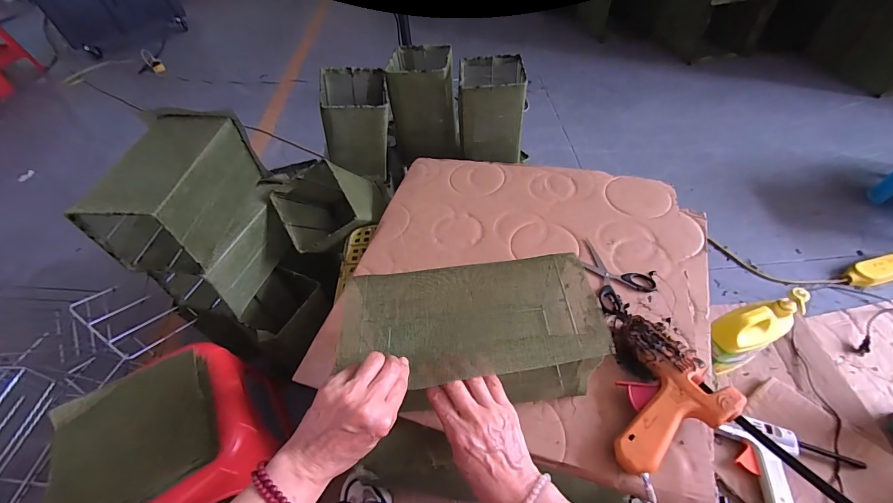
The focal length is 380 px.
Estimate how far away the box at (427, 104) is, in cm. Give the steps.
Endpoints: (417, 45), (427, 157)
Physical size ~ 29.0 cm
Size in pixels = sqrt((427 - 417)**2 + (157 - 45)**2) = 112 px
Depth = focal length * physical size / size in pixels = 380 * 29.0 / 112 = 98.4 cm
